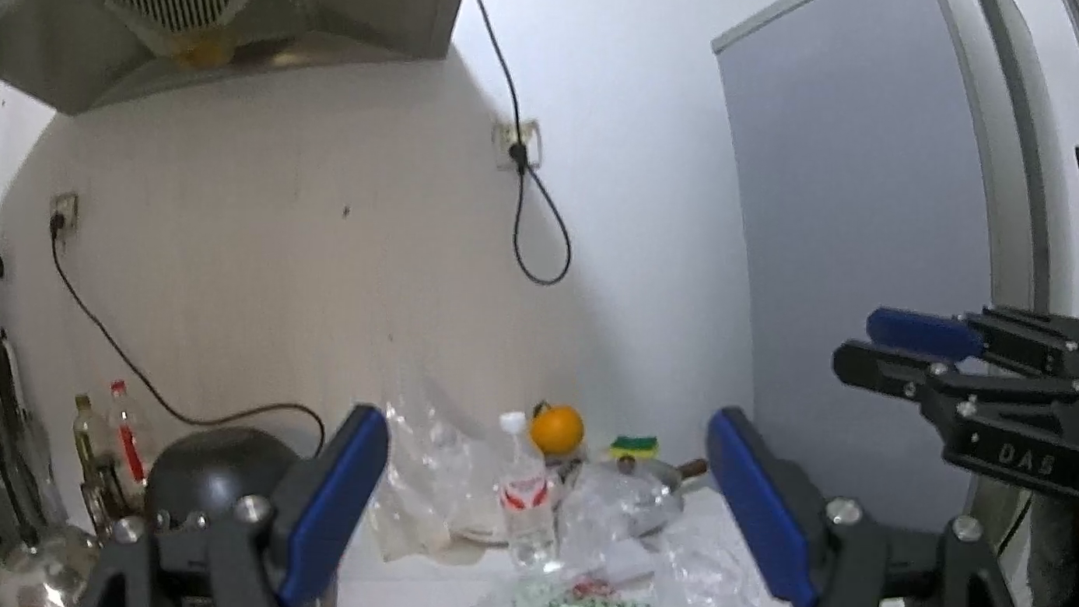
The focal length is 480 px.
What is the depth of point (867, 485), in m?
0.568
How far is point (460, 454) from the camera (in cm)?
60.7
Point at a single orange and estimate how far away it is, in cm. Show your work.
Location: (558, 426)
Opposite edges: (557, 405), (557, 457)
Size in the image = 457 − 405 = 52 px
True size ≈ 9.3 cm
Distance from the camera = focal length × true size ÷ size in the image = 480 × 9.3 ÷ 52 = 85.8 cm
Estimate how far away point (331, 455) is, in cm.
9.3
